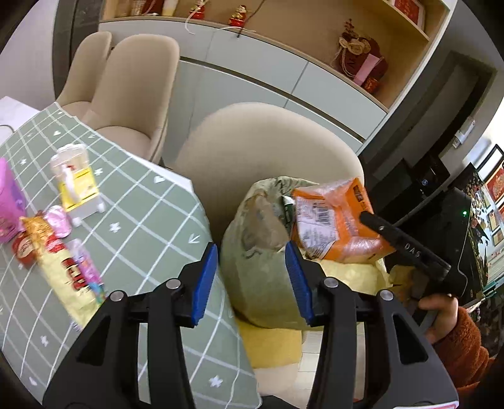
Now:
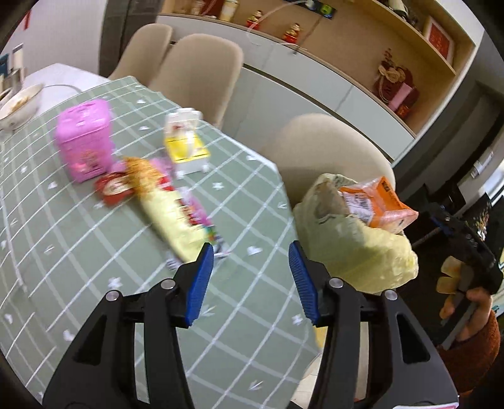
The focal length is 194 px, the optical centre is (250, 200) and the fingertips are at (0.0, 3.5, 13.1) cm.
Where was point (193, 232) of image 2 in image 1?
[80, 297]
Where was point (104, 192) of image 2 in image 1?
[18, 255]
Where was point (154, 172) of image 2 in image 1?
[43, 232]
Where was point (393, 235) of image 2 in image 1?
[354, 268]
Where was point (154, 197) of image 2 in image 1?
[44, 261]
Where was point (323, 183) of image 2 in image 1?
[253, 198]
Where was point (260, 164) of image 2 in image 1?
[169, 184]
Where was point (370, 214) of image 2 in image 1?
[330, 236]
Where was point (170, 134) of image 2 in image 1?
[61, 177]
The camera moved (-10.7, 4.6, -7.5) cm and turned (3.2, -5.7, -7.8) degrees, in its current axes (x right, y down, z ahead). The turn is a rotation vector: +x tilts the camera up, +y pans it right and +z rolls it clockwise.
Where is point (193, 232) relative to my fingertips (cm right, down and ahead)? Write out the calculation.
Match in image 1: (80, 297)
Lens distortion: too large to triangulate
Depth by eye ≈ 20.3 cm
Right of the camera ≈ -6.2 cm
Down from the camera ≈ 3.5 cm
Offset = (right, down, depth) − fingertips = (-6.2, 3.5, 20.3) − (0.0, 3.5, 13.1) = (-6.2, 0.0, 7.2) cm
Between the fingers? no
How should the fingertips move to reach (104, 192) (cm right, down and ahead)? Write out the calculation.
Match in image 1: (18, 255)
Lens distortion: too large to triangulate
Depth by eye ≈ 19.1 cm
Right of the camera ≈ -18.2 cm
Down from the camera ≈ -1.0 cm
Offset = (right, down, depth) − fingertips = (-18.2, -1.0, 19.1) − (0.0, 3.5, 13.1) = (-18.2, -4.5, 6.0) cm
Between the fingers? no
